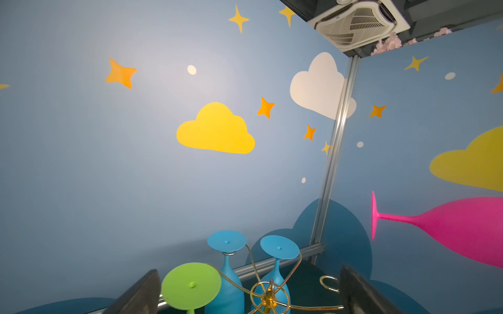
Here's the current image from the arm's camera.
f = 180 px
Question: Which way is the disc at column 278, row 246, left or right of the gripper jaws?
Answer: right

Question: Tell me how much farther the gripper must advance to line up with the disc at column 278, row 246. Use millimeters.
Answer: 187

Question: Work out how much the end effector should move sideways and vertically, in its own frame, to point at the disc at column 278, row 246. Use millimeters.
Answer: right 64 / down 184

